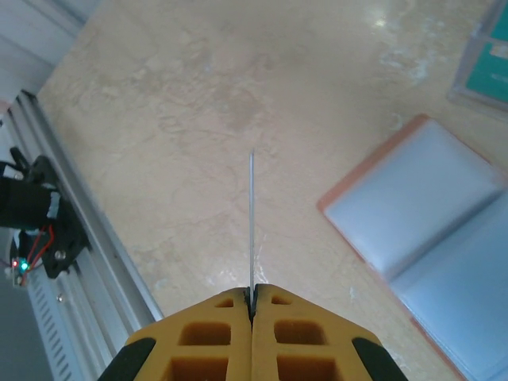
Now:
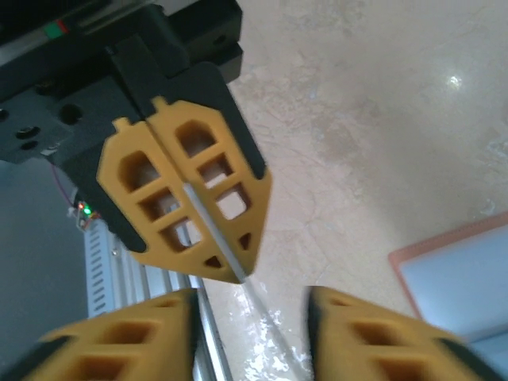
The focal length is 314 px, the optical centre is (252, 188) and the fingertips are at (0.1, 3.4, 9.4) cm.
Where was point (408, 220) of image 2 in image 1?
[326, 162]
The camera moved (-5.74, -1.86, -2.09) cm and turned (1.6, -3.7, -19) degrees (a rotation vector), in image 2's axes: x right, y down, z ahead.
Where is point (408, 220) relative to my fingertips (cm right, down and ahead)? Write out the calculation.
In image 1: (326, 162)
Lens distortion: small
Corrected for the turn = (326, 162) rotated by (-1.6, 3.7, 19) degrees = (350, 200)
Parallax in x = 350 - 408 = -58 px
Pixels from centre = 350 - 252 = 98 px
Depth = (focal length * move right - pixels from centre * move ahead) / parallax = (314 * (-5.74) - 98 * (-2.09)) / (-58) = (-1802.36 - (-204.82)) / (-58) = -1597.54 / (-58) = 27.5 cm
Right of the camera: about 13.8 cm
Down from the camera: about 2.8 cm
From the fingertips = (right, down, depth) - fingertips = (13.8, 2.8, 27.5) - (0.1, 3.4, 9.4) = (13.7, -0.6, 18.1) cm
Between the fingers? no
